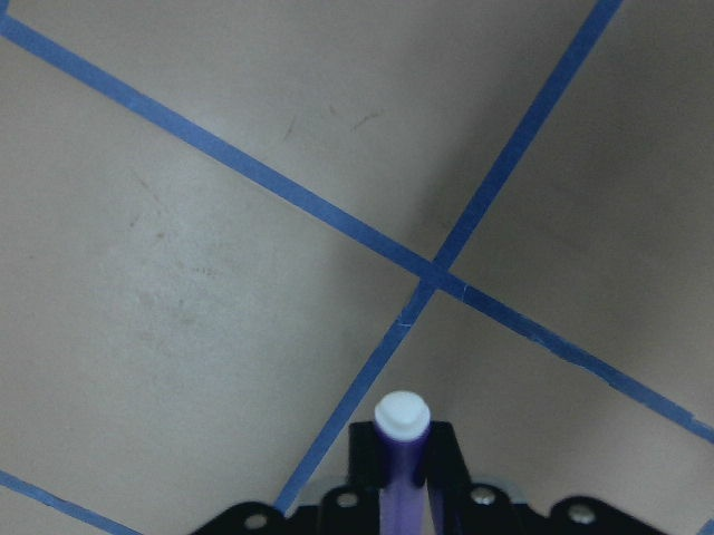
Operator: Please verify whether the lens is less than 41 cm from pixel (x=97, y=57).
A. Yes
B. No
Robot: A. Yes
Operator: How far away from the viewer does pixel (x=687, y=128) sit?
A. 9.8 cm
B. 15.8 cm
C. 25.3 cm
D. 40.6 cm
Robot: C. 25.3 cm
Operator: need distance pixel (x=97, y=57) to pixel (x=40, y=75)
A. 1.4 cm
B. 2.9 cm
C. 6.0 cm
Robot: B. 2.9 cm
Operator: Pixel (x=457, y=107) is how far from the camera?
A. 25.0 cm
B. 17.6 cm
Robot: A. 25.0 cm
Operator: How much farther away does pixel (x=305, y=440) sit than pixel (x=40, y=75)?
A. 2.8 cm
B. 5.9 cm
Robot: B. 5.9 cm
